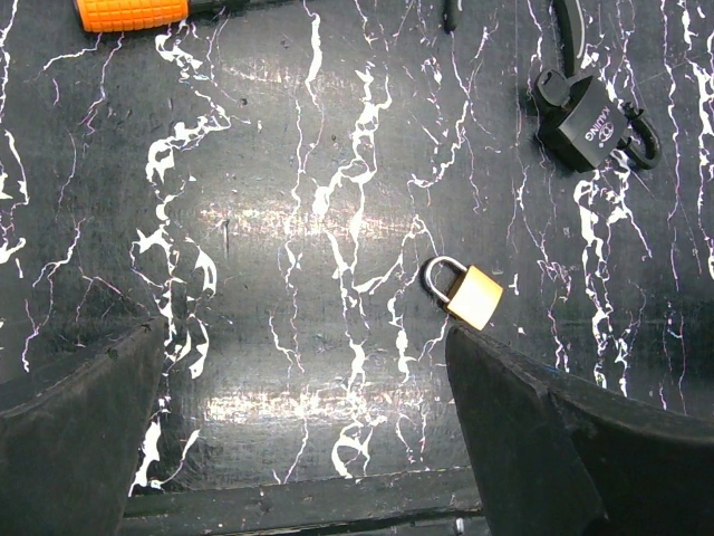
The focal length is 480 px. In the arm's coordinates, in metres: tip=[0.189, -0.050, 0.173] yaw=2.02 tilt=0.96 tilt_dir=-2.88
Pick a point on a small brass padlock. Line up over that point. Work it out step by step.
Small brass padlock: pixel (474, 293)
Spot straight below the gripper: (238, 314)
Offset right in the image: about 0.161 m
Offset up in the image: about 0.014 m
Image right, in the arm's axes = (cos(yaw), sin(yaw)) = (cos(2.02), sin(2.02)) = (-0.434, 0.901)
Image up, in the arm's axes = (-sin(yaw), cos(yaw)) = (-0.901, -0.434)
Move = offset right * image right + offset up * image up = 0.161 * (-0.434, 0.901) + 0.014 * (-0.901, -0.434) = (-0.082, 0.139) m
New position = tip + move = (0.189, -0.050) + (-0.082, 0.139) = (0.107, 0.089) m
Distance to move = sqrt((-0.082)^2 + 0.139^2) = 0.161 m
Already lined up (within 0.02 m)? 0.161 >= 0.02, so no
